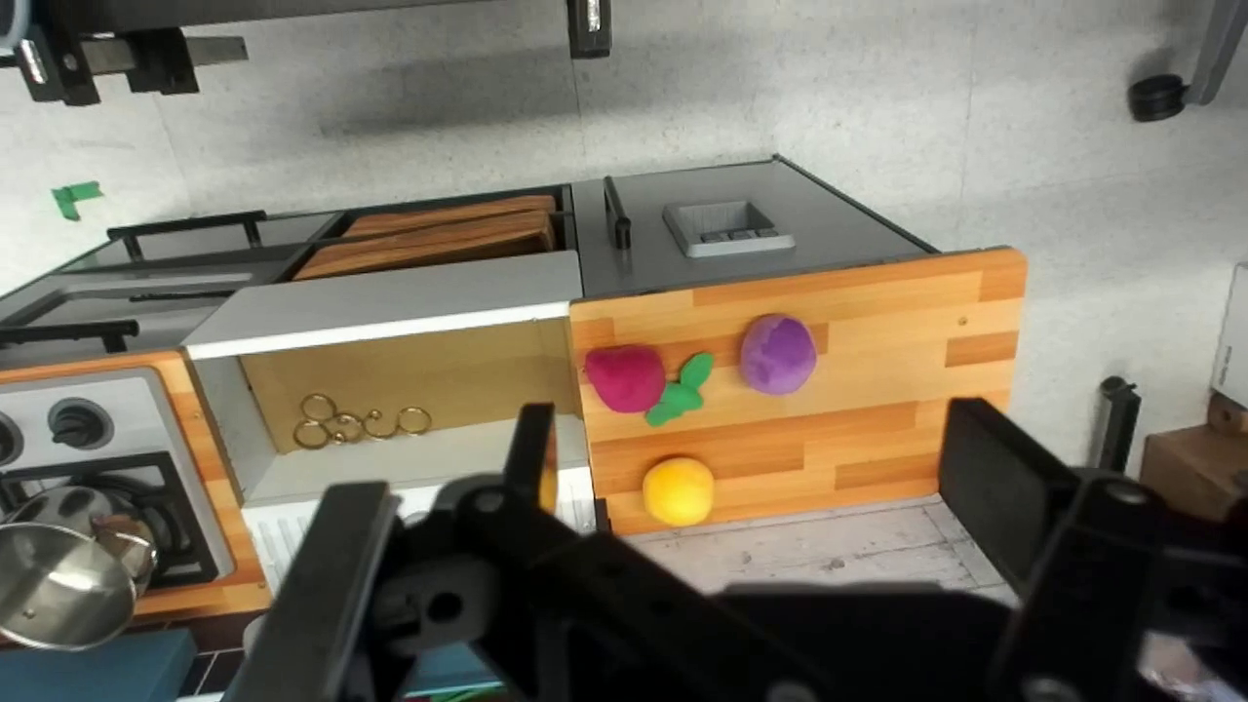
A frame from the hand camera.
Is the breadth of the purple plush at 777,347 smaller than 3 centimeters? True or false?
false
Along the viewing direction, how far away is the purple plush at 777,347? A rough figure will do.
The purple plush at 777,347 sits about 60 centimeters away.
